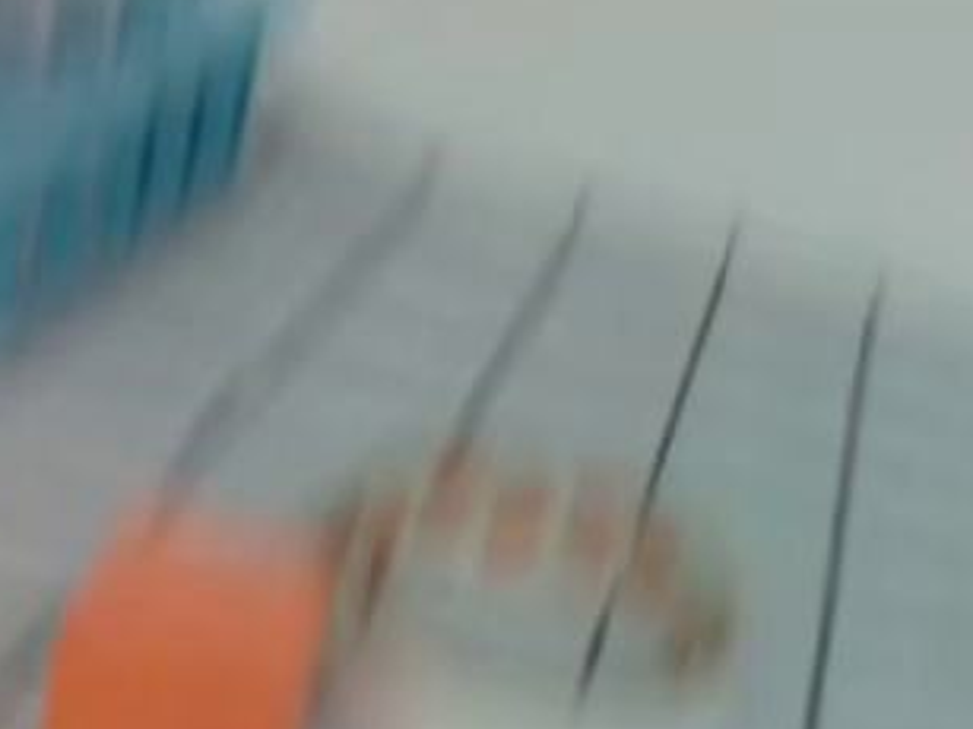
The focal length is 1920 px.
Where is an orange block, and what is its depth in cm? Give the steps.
Location: (188, 660)
Opposite edges: (53, 659), (307, 715)
Apparent size = √((307 - 53)² + (715 - 659)²) = 260 px
True size ≈ 4.0 cm
Distance from the camera = focal length · true size / apparent size = 1920 · 4.0 / 260 = 29.5 cm
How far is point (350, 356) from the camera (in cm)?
48.2
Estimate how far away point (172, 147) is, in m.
0.51
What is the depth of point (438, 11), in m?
0.61
